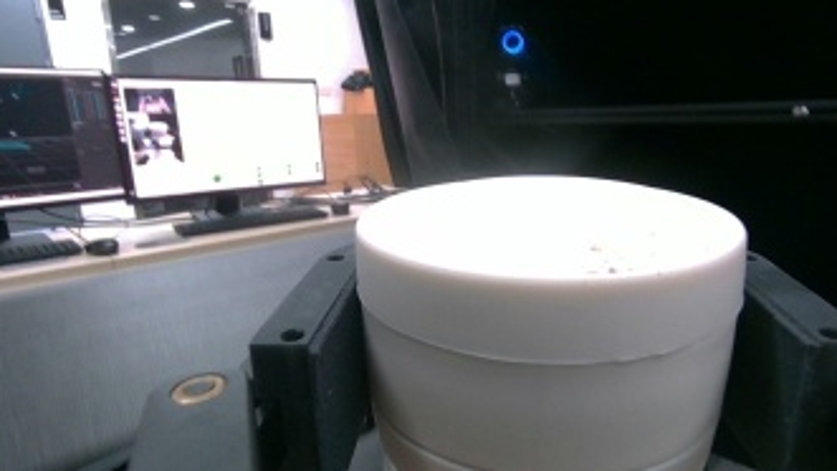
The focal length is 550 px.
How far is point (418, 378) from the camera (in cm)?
7.1
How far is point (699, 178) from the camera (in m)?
1.230
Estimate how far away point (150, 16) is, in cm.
333.8
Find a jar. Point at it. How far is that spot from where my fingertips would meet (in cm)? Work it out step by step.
Where the fingertips would meet: pixel (533, 275), depth ≈ 11.2 cm
Jar: pixel (549, 345), depth ≈ 6.3 cm
Ahead = object depth - fingertip depth = 6.3 - 11.2 = -4.9 cm
Right of the fingertips ≈ -0.3 cm
Down from the fingertips ≈ 0.5 cm
Distance = sqrt(ahead^2 + right^2 + down^2) = sqrt((-4.9)^2 + (-0.3)^2 + 0.5^2) = 4.9 cm
